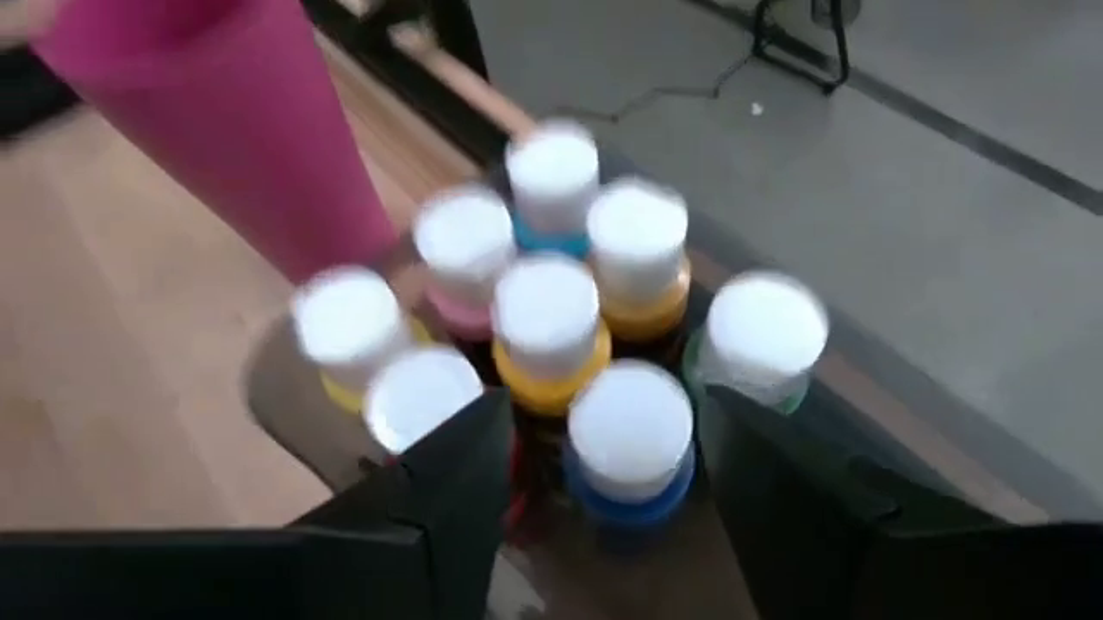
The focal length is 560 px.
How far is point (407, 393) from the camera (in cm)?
13.0
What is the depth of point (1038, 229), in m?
1.271
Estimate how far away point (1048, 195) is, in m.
1.318
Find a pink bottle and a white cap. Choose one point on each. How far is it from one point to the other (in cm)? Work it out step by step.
Pink bottle: pixel (200, 74), depth ≈ 16.3 cm
White cap: pixel (629, 422), depth ≈ 12.2 cm
Gap in the image plane ≈ 15.4 cm
Depth gap = 16.3 - 12.2 = 4.1 cm
Straight-line distance = √(gap in the image plane² + depth gap²) = √(15.4² + 4.1²) = 15.9 cm
